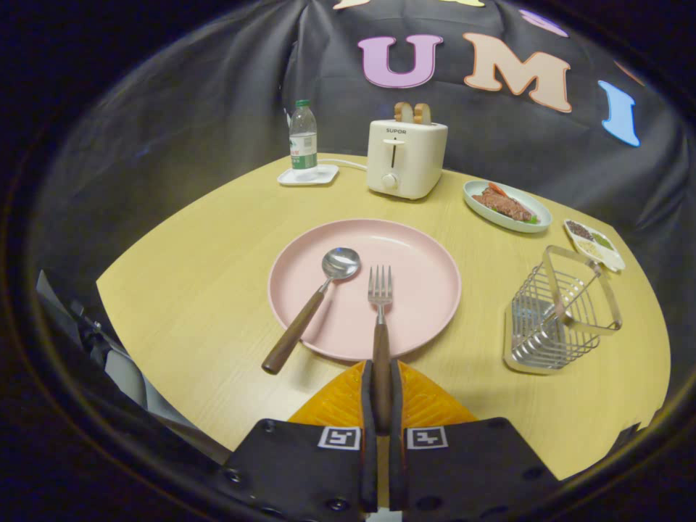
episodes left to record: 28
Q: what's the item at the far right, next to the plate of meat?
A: a small white divided dish
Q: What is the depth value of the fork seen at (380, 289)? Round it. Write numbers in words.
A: twenty-five centimetres
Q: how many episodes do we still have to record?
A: There are 28 episodes left to record.
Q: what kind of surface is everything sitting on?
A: a light yellow wood-look tabletop
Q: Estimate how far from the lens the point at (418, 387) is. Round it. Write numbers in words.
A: ten centimetres
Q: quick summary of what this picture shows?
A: A gripper holds a fork over a pink plate with a spoon on it, with a toaster, a bottle, dishes of food and a wire basket also on the table.
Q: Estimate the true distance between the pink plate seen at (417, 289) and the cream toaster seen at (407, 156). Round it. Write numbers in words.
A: twenty-seven centimetres
